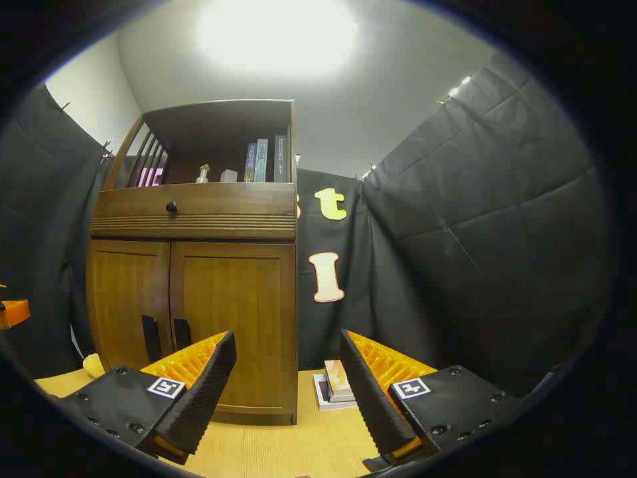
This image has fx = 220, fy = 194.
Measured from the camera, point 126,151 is 0.42 m away.
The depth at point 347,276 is 1.22 m.
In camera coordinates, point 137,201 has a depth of 0.37 m.
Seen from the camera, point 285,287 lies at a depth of 0.42 m.
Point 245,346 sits 0.37 m from the camera.
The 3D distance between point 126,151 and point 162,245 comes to 0.44 m.
